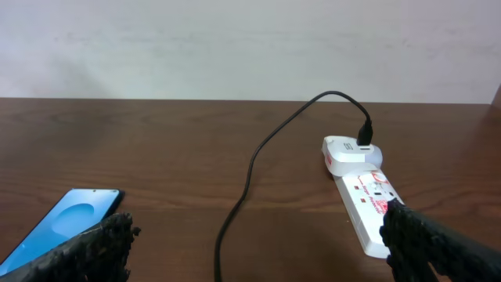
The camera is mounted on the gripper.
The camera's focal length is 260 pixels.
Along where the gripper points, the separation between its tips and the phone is 0.179 m.
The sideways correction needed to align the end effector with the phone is 0.203 m to the left.
